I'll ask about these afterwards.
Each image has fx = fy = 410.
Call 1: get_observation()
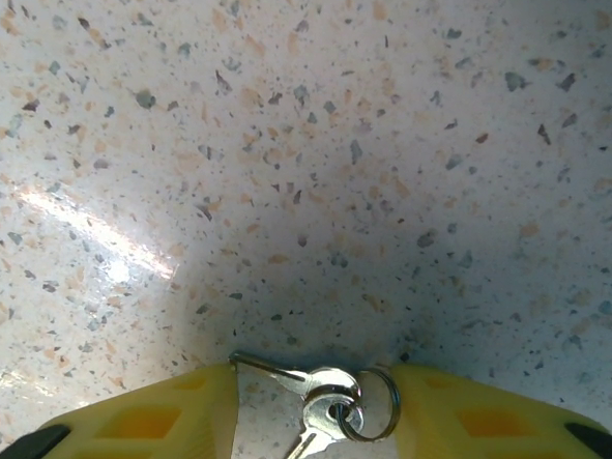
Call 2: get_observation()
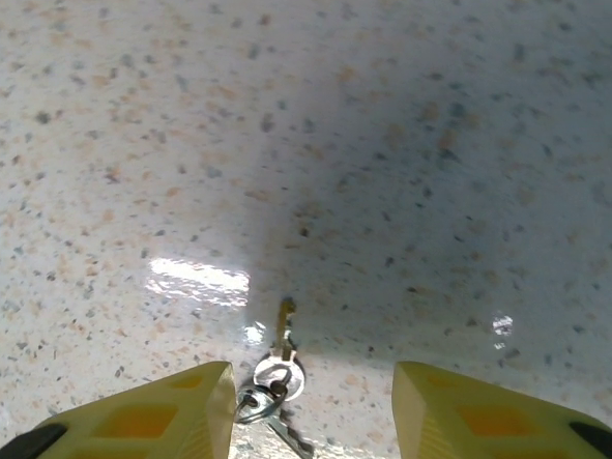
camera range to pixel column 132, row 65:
9.9 cm
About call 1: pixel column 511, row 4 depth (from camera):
7.3 cm
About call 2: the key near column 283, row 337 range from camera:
11.0 cm
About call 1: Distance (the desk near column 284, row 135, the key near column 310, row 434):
6.9 cm
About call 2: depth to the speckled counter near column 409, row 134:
9.0 cm
